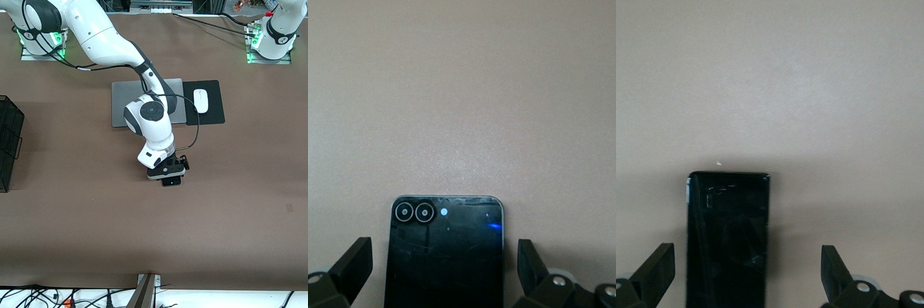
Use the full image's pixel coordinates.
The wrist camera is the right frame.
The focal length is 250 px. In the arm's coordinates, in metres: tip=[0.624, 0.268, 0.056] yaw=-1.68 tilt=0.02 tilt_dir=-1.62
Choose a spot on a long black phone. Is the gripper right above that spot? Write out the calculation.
Long black phone: pixel (728, 240)
Going straight down, the gripper lands at: (751, 222)
Gap right in the picture ~ -0.019 m
Gap up in the picture ~ -0.015 m
Picture right, in the arm's axes = (cos(yaw), sin(yaw)) = (cos(-1.68), sin(-1.68)) = (-0.109, -0.994)
Picture up, in the arm's axes = (-sin(yaw), cos(yaw)) = (0.994, -0.109)
Move = gap right * picture right + gap up * picture up = -0.019 * (-0.109, -0.994) + (-0.015) * (0.994, -0.109) = (-0.013, 0.021) m
Goal = tip + move = (0.624, 0.268) + (-0.013, 0.021) = (0.611, 0.289) m
Length of the move = sqrt((-0.013)**2 + 0.021**2) = 0.025 m
Lined up (within 0.02 m)? 0.025 >= 0.02, so no
